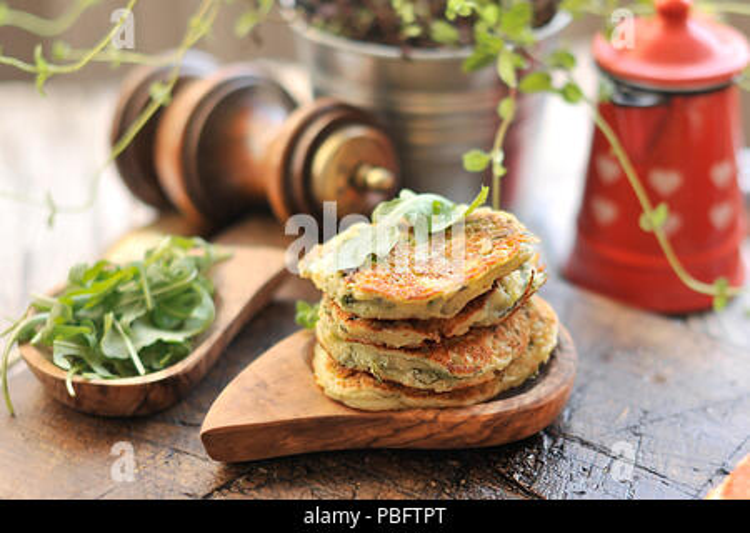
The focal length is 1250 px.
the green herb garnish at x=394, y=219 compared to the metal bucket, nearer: The green herb garnish.
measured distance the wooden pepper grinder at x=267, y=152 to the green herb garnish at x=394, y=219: 12.0 cm.
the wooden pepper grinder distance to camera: 52.0 cm.
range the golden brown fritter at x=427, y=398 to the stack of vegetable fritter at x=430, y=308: 3.3 cm.
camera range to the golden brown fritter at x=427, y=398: 39.9 cm.
